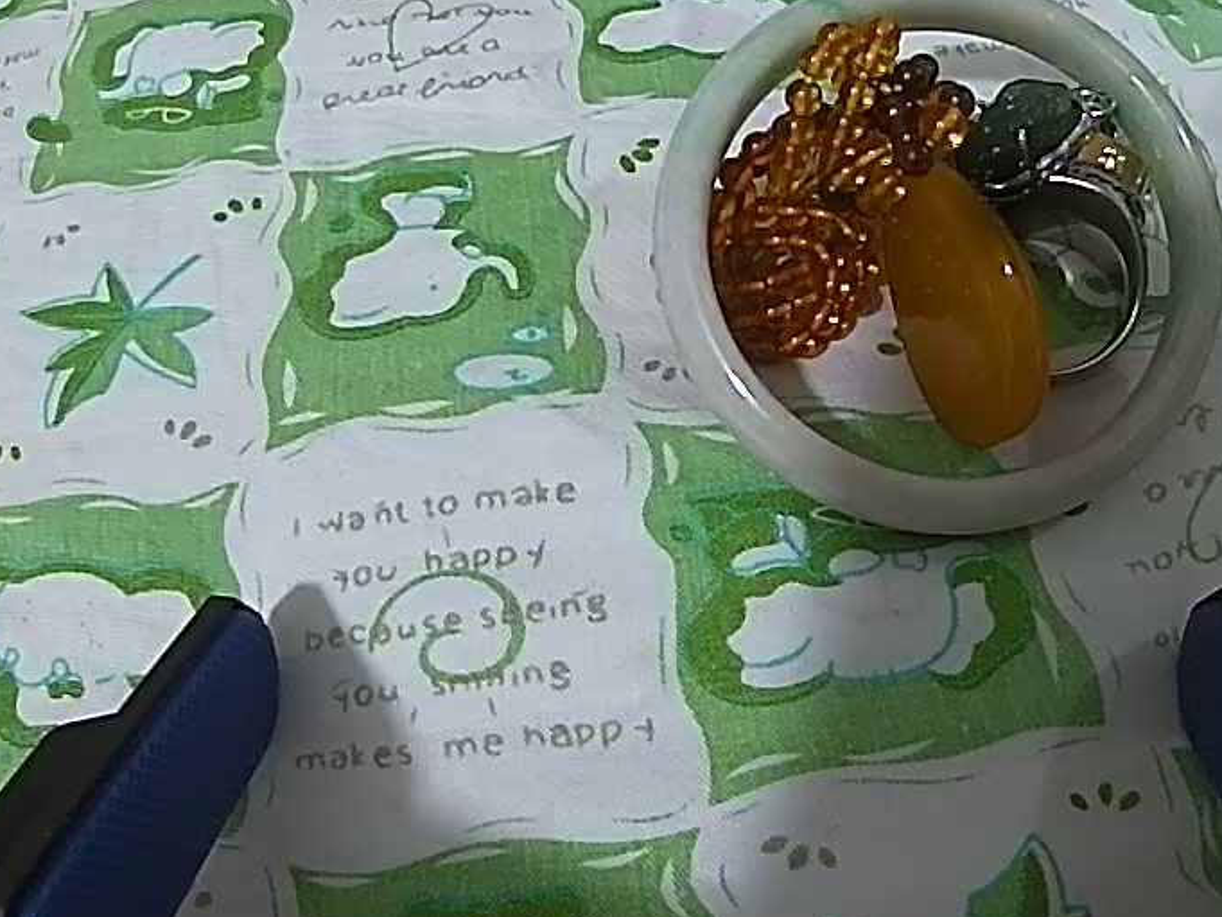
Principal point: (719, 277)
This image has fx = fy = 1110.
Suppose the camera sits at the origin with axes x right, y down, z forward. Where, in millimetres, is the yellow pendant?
26, 2, 116
